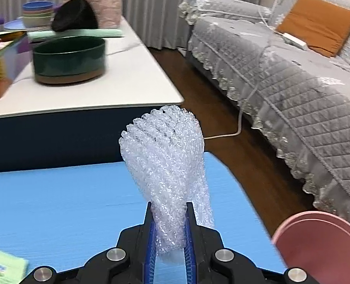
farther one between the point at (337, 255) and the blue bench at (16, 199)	The point at (337, 255).
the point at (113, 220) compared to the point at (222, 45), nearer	The point at (113, 220).
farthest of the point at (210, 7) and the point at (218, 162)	The point at (210, 7).
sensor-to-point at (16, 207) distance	27cm.
